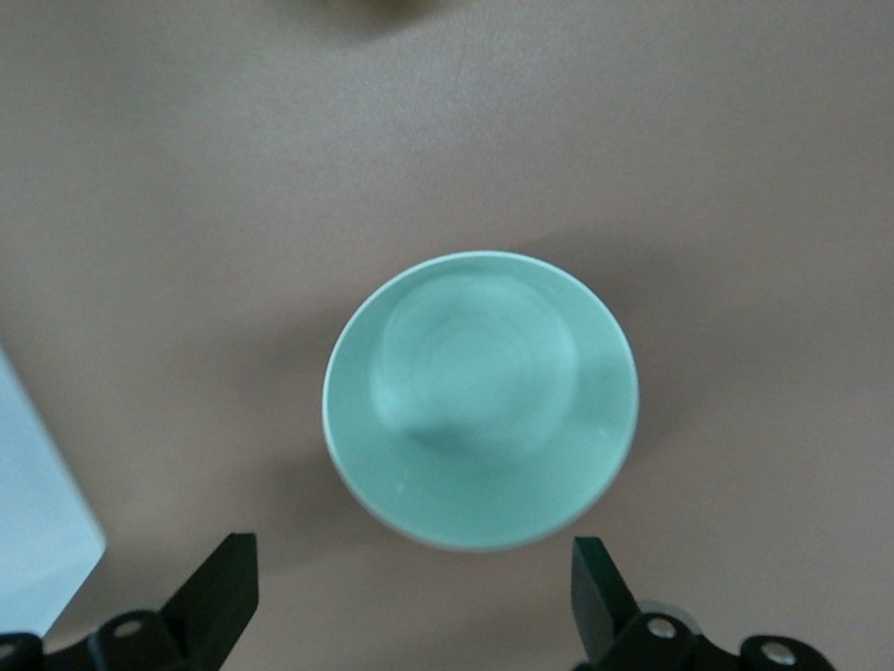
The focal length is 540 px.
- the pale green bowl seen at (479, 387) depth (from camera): 10 inches
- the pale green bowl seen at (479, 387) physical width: 5 inches
